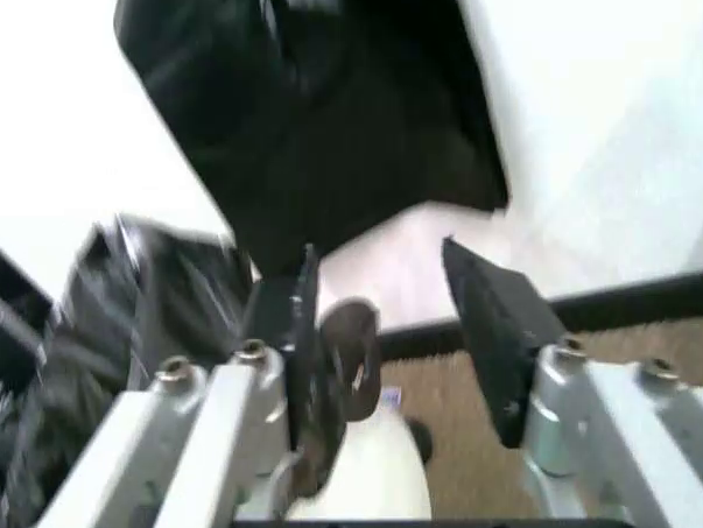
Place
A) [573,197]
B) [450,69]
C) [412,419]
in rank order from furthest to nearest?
[412,419], [573,197], [450,69]

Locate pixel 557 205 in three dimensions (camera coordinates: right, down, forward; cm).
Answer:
(22.7, -4.8, 42.3)

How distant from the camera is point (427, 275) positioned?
52.5 centimetres

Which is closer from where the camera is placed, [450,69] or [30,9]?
[450,69]

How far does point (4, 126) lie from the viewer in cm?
55.8

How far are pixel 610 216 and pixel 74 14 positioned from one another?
24.93 inches

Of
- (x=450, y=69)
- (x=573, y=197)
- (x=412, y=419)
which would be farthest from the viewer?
(x=412, y=419)

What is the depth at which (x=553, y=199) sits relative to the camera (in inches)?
16.56

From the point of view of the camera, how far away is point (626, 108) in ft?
1.165

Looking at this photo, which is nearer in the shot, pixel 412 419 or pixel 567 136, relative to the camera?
pixel 567 136

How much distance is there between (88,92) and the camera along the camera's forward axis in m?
0.488

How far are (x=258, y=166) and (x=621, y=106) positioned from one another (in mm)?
356

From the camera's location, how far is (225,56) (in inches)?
13.72

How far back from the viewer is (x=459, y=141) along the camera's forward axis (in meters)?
0.351

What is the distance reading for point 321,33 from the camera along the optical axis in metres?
0.306

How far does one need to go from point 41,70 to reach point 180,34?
0.974 feet

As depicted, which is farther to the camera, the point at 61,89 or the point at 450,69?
the point at 61,89

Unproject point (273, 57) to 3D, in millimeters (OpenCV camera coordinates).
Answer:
(-72, -140, 342)

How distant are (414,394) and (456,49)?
1.275ft

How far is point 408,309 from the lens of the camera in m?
0.572

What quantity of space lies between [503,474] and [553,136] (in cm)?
29.8

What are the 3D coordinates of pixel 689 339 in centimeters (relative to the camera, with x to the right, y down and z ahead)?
(38.7, 6.5, 44.2)

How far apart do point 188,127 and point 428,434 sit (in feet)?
1.377
